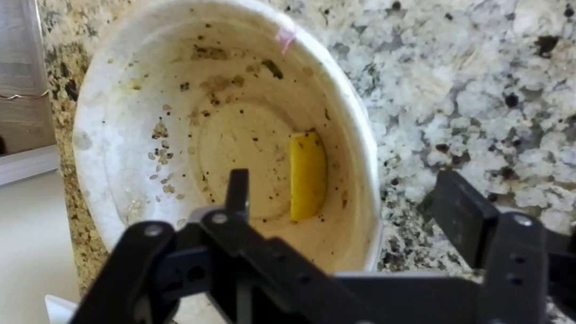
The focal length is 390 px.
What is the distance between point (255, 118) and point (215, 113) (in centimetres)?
2.9

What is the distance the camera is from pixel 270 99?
9.41 inches

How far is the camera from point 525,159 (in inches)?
8.08

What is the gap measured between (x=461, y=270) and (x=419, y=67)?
11.9cm

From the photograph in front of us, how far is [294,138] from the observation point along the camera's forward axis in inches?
9.13

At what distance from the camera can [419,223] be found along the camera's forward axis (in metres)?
0.237

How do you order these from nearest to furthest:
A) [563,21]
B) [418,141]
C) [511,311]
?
1. [511,311]
2. [563,21]
3. [418,141]

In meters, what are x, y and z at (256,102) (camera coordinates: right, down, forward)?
(-0.020, -0.037, 0.244)

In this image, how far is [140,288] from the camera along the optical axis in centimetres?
8.7

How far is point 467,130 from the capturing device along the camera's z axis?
0.213 metres

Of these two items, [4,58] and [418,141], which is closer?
[418,141]

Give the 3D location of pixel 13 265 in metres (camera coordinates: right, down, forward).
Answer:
(-0.688, 0.259, 0.956)

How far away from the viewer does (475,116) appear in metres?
0.210

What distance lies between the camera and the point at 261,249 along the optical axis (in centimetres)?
9.6

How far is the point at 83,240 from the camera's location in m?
0.393

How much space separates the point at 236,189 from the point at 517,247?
0.087 m

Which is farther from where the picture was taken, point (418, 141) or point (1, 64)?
point (1, 64)

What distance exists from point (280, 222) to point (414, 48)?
13.1 cm

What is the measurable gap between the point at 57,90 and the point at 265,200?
9.22 inches

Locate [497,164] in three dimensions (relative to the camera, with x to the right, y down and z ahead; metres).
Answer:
(0.110, 0.001, 0.212)

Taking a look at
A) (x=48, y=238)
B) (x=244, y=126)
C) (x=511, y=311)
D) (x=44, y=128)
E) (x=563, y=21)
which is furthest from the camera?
(x=44, y=128)

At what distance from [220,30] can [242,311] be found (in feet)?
0.469

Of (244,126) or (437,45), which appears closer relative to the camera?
(437,45)
